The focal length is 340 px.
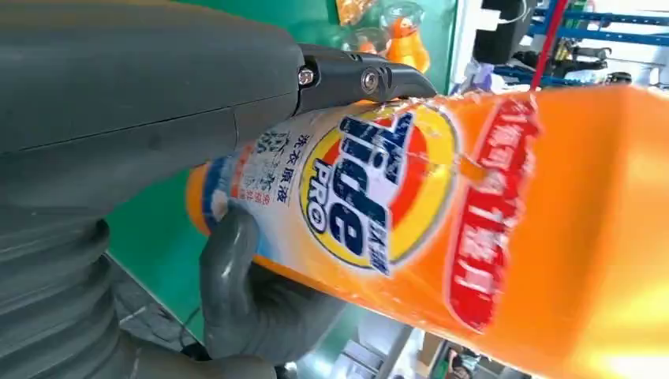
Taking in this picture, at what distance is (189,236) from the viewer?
13.30 inches

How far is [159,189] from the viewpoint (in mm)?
297
